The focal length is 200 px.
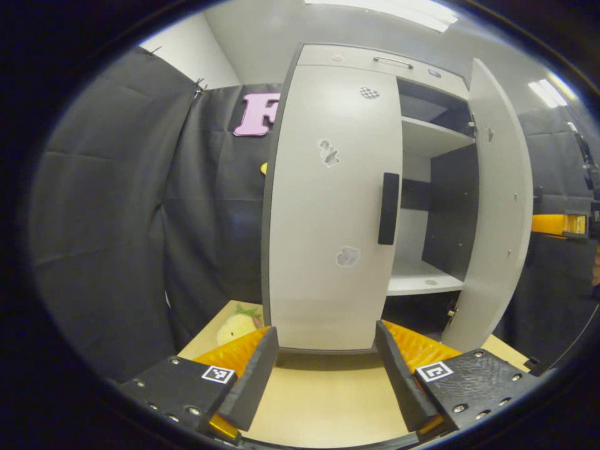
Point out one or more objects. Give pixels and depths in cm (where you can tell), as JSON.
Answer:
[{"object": "shelves", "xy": [427, 137], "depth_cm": 43.0}, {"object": "pale grey shoe cabinet", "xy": [331, 206], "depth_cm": 38.8}, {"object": "yellow plush toy", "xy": [237, 324], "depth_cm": 50.8}, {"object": "table", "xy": [325, 400]}, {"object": "black vertical handle", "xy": [388, 209], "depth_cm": 33.8}]

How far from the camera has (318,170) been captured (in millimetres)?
382

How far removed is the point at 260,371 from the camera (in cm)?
8.9

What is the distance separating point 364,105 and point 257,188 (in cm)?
68.4

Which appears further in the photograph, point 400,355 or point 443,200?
point 443,200

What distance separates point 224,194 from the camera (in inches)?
36.97

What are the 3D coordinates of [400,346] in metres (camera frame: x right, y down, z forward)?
(0.061, 0.087, 0.092)

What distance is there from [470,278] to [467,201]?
9.75 inches

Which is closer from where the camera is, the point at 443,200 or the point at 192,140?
the point at 443,200

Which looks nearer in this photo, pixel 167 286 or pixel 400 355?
pixel 400 355

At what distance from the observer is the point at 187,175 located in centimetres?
91.8

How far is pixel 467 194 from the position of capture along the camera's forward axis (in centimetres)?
40.9

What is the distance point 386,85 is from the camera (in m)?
0.351

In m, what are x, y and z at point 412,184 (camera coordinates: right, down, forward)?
(0.399, -0.170, 0.619)

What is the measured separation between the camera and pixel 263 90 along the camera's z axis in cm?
95.4

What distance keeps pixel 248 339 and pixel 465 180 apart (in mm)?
635

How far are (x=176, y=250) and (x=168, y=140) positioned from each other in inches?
26.84

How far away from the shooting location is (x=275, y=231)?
0.404 m
